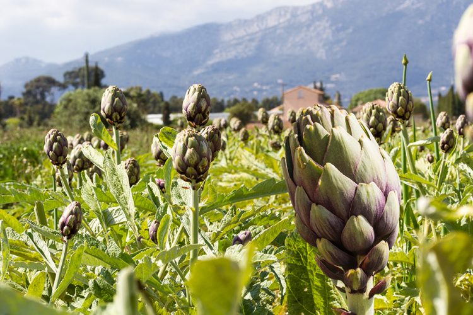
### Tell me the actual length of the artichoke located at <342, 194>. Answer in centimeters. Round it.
around 12 centimetres

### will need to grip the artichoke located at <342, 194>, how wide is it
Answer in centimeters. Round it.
around 7 centimetres

